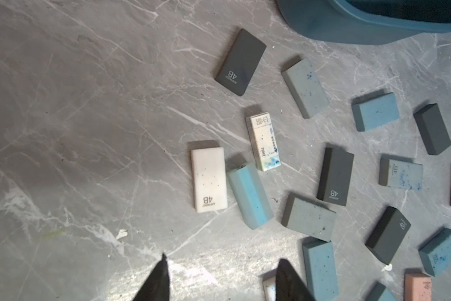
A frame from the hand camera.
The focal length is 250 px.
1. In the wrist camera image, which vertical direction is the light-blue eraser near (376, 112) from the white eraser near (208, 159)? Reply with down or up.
Up
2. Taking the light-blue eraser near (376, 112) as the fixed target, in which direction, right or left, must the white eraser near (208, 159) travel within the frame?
Right
